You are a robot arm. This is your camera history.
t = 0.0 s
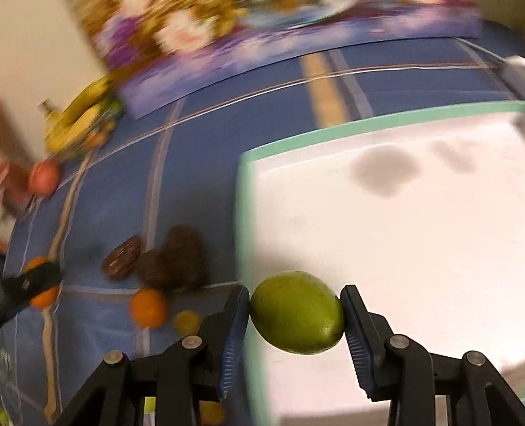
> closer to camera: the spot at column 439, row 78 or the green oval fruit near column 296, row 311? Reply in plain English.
Between the green oval fruit near column 296, row 311 and the spot at column 439, row 78, the nearer to the camera turns out to be the green oval fruit near column 296, row 311.
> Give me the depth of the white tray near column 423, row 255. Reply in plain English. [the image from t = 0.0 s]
The photo places the white tray near column 423, row 255 at a depth of 15.9 centimeters.
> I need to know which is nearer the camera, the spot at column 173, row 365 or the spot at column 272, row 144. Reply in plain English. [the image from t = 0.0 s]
Of the spot at column 173, row 365 and the spot at column 272, row 144, the camera is closer to the spot at column 173, row 365.
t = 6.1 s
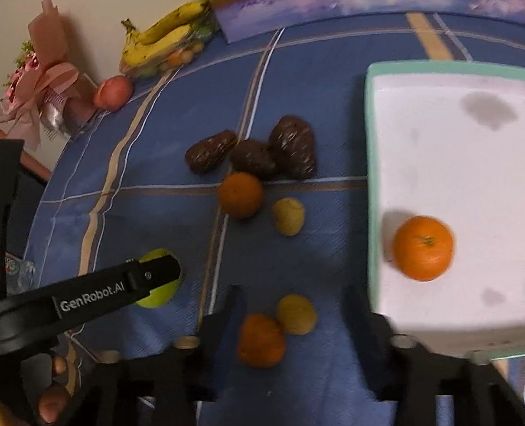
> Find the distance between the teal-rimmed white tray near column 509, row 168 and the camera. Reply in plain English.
The teal-rimmed white tray near column 509, row 168 appears at a camera distance of 13.4 centimeters.
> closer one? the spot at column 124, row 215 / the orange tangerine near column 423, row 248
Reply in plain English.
Depth-wise, of the spot at column 124, row 215 and the orange tangerine near column 423, row 248, the nearer is the orange tangerine near column 423, row 248.
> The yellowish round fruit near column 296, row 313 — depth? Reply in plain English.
From where the picture was taken, the yellowish round fruit near column 296, row 313 is about 15.0 centimeters away.
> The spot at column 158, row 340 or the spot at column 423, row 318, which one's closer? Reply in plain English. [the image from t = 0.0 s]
Between the spot at column 423, row 318 and the spot at column 158, row 340, the one more in the foreground is the spot at column 423, row 318.
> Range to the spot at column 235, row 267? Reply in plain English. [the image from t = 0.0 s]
From where the picture was taken, the spot at column 235, row 267 is about 21.2 centimeters away.
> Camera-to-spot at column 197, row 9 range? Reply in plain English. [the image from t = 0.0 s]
The depth at the spot at column 197, row 9 is 27.4 centimeters.
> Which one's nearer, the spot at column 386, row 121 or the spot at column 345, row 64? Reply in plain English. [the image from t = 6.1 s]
In the comparison between the spot at column 386, row 121 and the spot at column 345, row 64, the closer to the camera is the spot at column 386, row 121.
